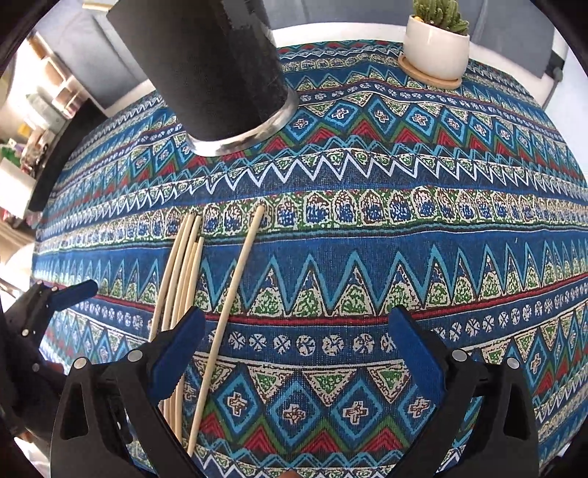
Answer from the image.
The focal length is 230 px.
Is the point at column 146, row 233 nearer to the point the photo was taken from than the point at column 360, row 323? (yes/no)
No.

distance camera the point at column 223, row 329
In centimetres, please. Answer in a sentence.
Relative to the camera, the point at column 223, row 329 sits at a depth of 12.5 cm.

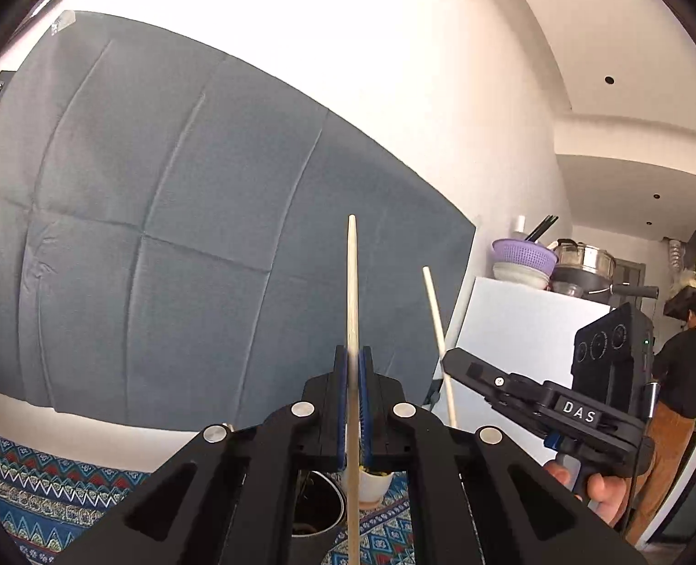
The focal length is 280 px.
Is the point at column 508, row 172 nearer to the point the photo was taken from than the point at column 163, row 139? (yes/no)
No.

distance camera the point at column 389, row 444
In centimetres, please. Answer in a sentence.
Relative to the camera, the point at column 389, row 444 sits at a depth of 6.9 cm.

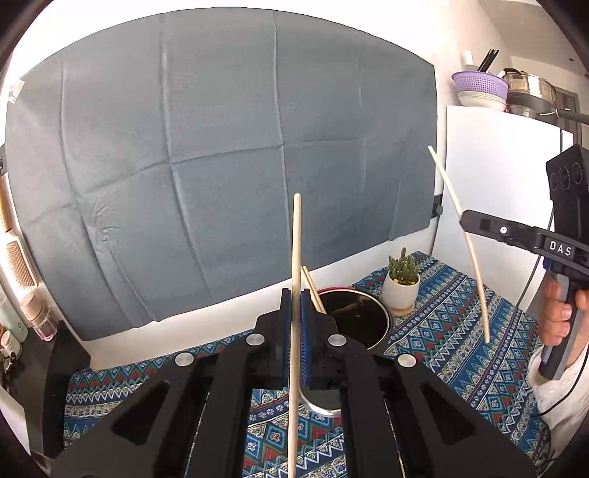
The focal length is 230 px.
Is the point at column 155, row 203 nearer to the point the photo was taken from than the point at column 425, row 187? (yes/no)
Yes.

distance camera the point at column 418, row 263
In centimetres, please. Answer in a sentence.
Relative to the camera, the point at column 418, row 263 sits at a depth of 57.7 cm.

